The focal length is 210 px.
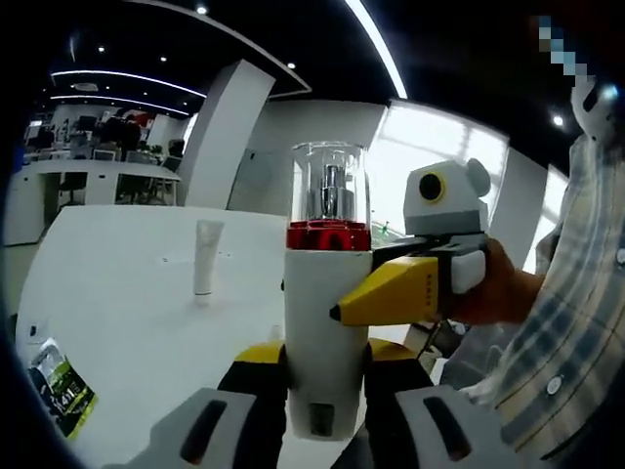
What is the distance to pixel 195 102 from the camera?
146.12 inches

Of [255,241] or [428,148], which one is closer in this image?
[255,241]

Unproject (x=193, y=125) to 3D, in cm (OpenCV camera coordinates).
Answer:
(-186.6, -177.6, 218.1)

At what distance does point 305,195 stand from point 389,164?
103.77 inches

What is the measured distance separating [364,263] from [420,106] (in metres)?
3.025

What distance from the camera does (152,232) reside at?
1.811 ft

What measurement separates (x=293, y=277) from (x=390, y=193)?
253.5cm

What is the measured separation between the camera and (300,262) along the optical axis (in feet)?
0.268

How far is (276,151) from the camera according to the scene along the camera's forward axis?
10.153ft

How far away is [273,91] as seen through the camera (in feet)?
9.609

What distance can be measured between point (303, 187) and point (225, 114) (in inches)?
112.77

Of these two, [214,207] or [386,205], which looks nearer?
[386,205]

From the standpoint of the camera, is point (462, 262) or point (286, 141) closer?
point (462, 262)

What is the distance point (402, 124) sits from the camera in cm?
222.5

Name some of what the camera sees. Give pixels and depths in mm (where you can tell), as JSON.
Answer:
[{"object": "white bottle", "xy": [327, 332], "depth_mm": 80}, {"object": "green-printed packet", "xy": [61, 391]}, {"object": "white tube", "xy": [205, 256], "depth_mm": 344}, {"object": "white table", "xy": [117, 293]}]

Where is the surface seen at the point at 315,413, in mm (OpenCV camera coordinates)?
(-3, 86, 81)

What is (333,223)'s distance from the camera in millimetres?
81

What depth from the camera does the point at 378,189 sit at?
8.023 feet
